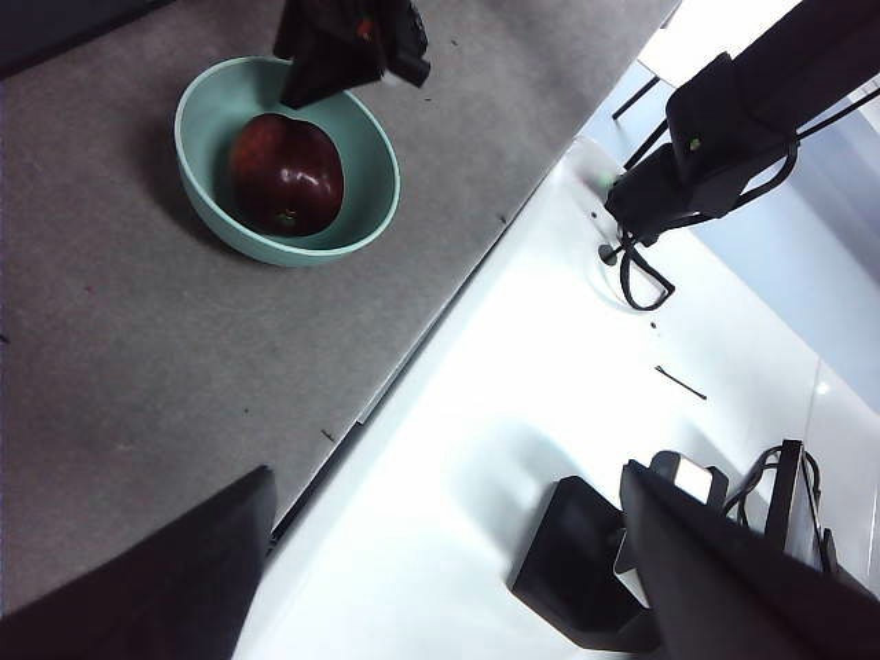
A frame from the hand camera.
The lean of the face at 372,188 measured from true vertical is 26 degrees.
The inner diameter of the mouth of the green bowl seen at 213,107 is 116 millimeters.
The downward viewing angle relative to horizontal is 54 degrees.
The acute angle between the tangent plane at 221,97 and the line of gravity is 24 degrees.
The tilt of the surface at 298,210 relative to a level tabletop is 67 degrees.
